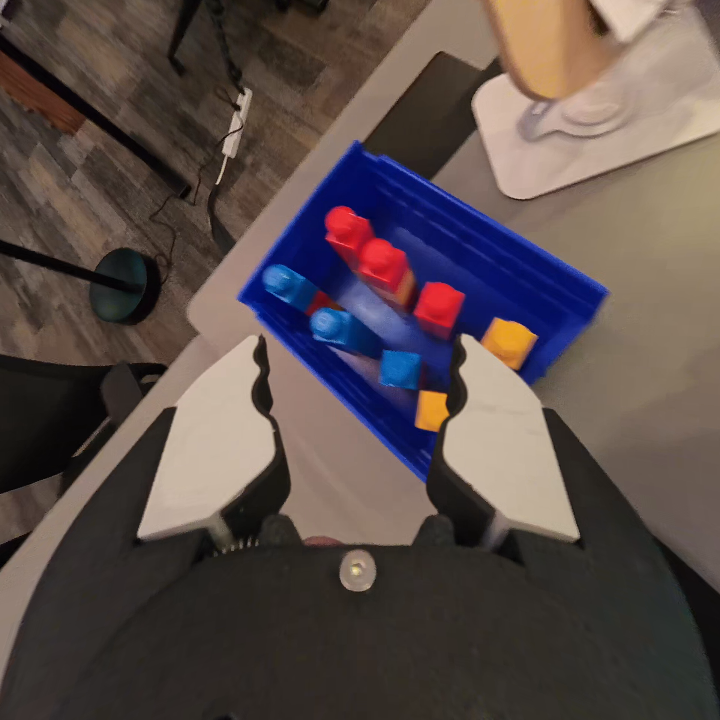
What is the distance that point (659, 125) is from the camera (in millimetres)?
322

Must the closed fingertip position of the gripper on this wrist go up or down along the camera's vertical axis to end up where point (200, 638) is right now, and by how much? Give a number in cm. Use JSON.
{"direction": "down", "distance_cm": 4.9}

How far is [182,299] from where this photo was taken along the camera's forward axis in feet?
4.68

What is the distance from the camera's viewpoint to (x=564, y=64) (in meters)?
0.20

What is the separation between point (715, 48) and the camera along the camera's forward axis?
0.32 meters

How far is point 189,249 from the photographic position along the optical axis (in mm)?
1446

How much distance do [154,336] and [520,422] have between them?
67.50 inches

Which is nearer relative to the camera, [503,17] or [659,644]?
[659,644]

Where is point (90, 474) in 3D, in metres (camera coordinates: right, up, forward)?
(-0.506, -0.215, 0.568)

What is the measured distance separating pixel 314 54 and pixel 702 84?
1606mm

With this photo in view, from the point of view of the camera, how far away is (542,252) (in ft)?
0.83

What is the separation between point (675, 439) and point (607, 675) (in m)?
0.38

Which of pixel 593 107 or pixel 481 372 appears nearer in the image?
pixel 481 372

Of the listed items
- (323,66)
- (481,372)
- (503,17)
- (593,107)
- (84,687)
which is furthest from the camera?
(323,66)

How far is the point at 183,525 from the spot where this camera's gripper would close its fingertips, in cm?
10.0

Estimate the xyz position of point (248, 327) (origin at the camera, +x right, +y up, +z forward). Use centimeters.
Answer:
(-16.7, 4.8, 45.1)

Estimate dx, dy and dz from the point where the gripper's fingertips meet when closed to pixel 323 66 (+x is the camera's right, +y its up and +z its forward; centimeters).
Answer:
(-16.2, 128.8, 119.4)

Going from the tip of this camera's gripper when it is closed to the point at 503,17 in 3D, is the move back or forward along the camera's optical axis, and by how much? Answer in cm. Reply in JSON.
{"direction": "forward", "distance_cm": 3.4}

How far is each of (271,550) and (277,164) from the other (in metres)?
1.63

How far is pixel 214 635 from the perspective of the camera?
4.2 centimetres

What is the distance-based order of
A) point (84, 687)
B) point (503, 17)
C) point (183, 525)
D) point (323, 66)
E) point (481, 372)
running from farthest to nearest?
point (323, 66)
point (503, 17)
point (481, 372)
point (183, 525)
point (84, 687)

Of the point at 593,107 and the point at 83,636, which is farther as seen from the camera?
the point at 593,107

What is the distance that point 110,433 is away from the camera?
875mm

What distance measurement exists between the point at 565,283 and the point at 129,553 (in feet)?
1.03

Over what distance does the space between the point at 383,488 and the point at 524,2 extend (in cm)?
42.0

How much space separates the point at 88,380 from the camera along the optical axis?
2.335 ft

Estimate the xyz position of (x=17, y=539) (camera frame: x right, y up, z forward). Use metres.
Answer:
(-0.952, -0.499, 0.838)
